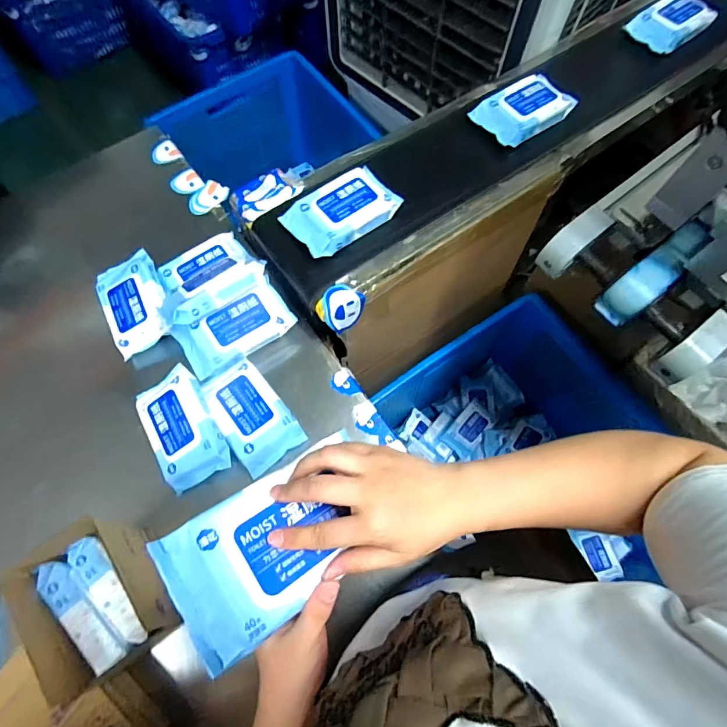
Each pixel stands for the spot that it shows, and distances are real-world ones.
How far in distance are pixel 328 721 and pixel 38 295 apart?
4.069 feet

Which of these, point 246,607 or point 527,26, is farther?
point 527,26

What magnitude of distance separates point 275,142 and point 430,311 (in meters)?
1.054

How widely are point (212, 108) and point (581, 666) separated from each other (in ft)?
5.580

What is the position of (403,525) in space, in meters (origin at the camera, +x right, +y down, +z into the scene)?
(0.029, 0.121, 0.307)

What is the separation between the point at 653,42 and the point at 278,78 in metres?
1.049

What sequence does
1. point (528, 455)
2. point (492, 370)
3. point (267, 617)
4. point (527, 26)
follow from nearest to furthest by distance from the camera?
point (267, 617)
point (528, 455)
point (527, 26)
point (492, 370)

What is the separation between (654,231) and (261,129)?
1.374 meters

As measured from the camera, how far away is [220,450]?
24.86 inches

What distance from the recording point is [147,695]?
54.7 cm

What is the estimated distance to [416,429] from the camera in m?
1.292

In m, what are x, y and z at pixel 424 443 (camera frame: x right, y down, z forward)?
(0.186, 0.250, 1.279)

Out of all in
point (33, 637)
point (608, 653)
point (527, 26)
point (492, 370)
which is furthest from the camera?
point (492, 370)

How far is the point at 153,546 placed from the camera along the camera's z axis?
0.316 m

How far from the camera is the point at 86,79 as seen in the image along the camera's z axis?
6.010 ft

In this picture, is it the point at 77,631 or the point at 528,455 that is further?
the point at 77,631

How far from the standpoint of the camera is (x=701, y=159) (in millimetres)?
473

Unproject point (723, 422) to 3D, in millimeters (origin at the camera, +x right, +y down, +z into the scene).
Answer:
(1037, 173, 1204)

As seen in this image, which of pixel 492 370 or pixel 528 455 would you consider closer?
pixel 528 455

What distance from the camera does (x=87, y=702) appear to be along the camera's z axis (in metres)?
0.504

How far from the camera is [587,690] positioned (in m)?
0.196

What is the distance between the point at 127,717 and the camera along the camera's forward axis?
0.500 meters

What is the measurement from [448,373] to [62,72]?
6.645 feet
